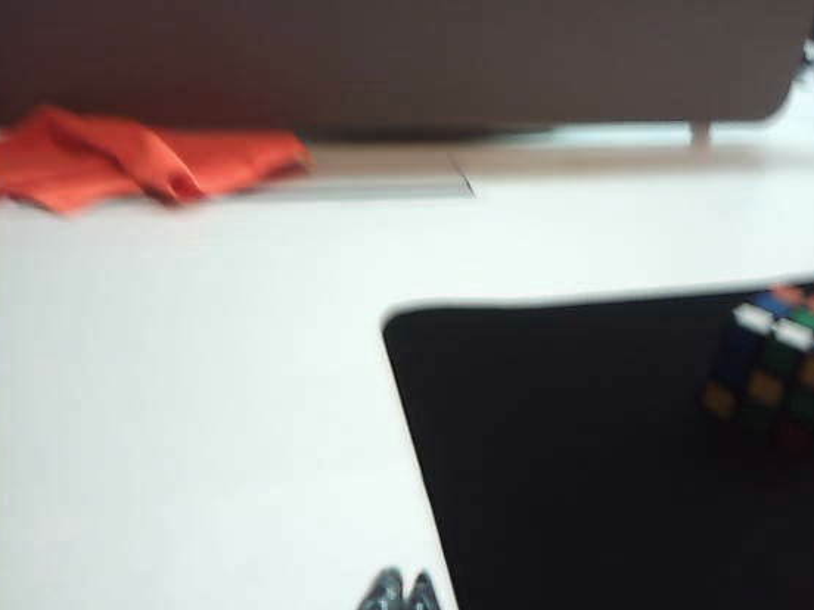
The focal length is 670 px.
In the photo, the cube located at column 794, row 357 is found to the right of the gripper.
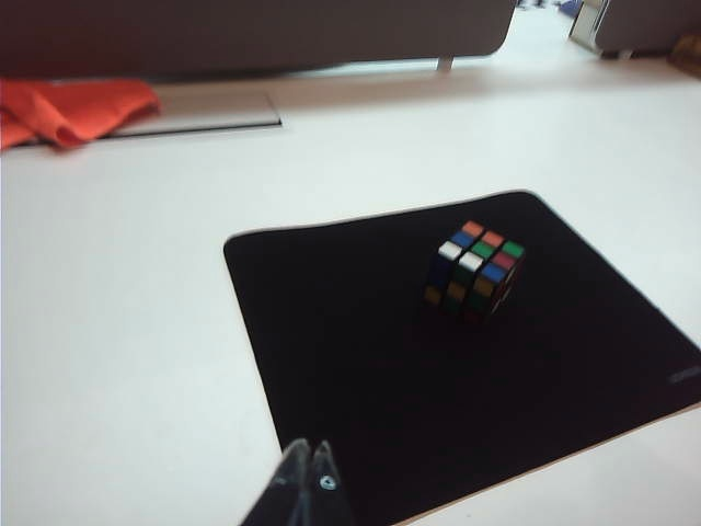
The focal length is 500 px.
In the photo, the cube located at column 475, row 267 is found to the right of the gripper.
